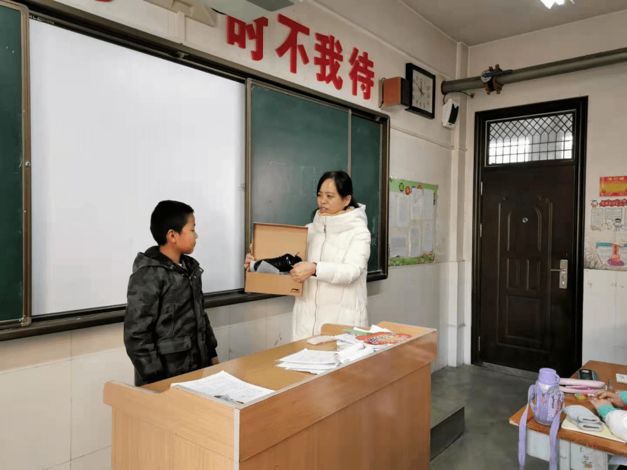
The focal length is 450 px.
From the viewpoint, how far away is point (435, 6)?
3.78 m

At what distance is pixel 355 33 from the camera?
328 centimetres

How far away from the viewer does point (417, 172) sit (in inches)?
159

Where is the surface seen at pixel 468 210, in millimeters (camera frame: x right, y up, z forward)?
(1596, 248, 4648)

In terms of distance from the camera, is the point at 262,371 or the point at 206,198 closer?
the point at 262,371

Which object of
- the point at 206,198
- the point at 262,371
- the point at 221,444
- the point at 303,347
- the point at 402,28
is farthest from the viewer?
the point at 402,28

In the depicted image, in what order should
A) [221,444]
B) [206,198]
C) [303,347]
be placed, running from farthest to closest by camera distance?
[206,198], [303,347], [221,444]

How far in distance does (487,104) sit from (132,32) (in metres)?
3.64

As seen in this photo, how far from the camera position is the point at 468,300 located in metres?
4.68

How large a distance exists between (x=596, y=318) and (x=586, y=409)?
8.84ft

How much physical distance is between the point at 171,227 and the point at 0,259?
1.94ft

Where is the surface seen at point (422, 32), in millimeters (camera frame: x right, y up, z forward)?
(975, 1802, 4027)

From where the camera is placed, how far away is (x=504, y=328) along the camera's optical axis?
4.48 meters

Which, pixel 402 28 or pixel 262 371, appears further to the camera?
pixel 402 28

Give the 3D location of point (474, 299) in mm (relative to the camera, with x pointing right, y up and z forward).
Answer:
(1651, -657, 4633)

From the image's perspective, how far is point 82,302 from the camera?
6.07 feet

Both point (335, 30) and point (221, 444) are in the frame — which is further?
point (335, 30)

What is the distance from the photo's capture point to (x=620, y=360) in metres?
3.75

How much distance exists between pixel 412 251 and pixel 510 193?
123cm

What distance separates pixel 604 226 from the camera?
12.6 ft

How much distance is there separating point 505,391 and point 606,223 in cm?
167

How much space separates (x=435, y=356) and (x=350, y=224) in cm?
75

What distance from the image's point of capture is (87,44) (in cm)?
183
